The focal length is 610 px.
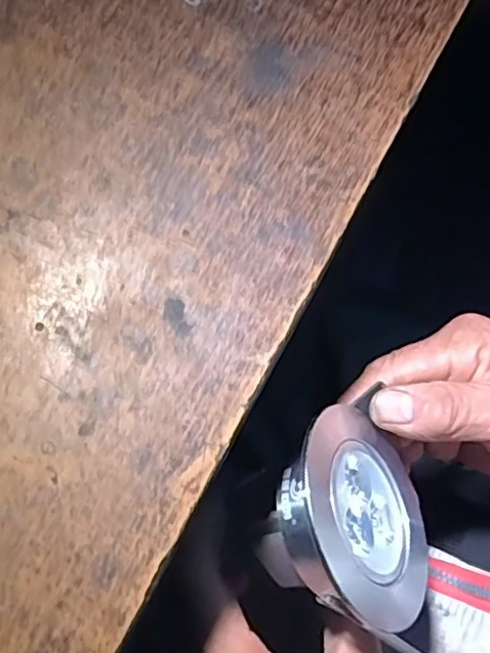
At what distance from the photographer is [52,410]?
189 mm

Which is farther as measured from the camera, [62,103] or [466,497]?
[466,497]

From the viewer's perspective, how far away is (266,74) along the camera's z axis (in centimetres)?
23.5

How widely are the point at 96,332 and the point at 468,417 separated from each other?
0.16 m

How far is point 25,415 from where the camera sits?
188mm

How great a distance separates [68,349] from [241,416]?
60 millimetres

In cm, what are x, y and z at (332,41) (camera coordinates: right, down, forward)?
(3.4, -11.5, 24.3)

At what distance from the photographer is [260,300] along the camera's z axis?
0.680 ft

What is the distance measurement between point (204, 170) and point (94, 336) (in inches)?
2.85

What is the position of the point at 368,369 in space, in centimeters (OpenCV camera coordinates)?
(5.5, 1.9, 28.1)

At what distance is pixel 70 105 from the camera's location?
8.80 inches

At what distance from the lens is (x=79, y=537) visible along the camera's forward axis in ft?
0.59

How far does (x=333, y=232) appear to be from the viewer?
0.22 m

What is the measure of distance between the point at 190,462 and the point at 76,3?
0.613ft

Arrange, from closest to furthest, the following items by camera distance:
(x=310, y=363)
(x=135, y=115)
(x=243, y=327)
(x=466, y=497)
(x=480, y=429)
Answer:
(x=243, y=327) → (x=135, y=115) → (x=480, y=429) → (x=466, y=497) → (x=310, y=363)

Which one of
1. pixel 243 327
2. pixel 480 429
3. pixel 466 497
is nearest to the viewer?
pixel 243 327

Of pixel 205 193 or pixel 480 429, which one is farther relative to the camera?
pixel 480 429

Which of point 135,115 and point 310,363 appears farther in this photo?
point 310,363

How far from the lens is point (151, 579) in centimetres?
17.8

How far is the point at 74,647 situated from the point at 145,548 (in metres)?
0.03

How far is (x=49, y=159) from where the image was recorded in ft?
0.71

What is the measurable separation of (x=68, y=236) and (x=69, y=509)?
9.0 centimetres

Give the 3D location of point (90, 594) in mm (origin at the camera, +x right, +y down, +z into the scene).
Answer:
(-44, 76, 174)
